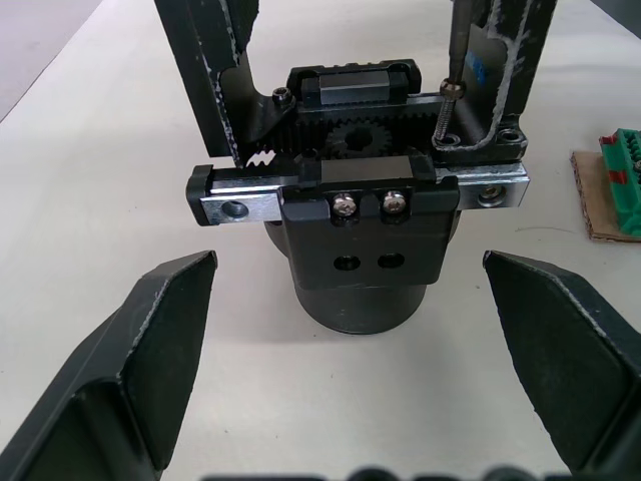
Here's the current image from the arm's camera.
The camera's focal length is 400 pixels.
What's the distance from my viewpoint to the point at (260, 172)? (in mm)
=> Around 93 mm.
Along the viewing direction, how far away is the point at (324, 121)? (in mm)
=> The depth is 107 mm.
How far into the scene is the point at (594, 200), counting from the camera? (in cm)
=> 15.7 cm from the camera.
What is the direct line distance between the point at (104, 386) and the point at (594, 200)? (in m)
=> Roughly 0.178 m.
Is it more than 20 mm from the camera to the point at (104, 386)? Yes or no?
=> yes
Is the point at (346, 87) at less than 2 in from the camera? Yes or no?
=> no
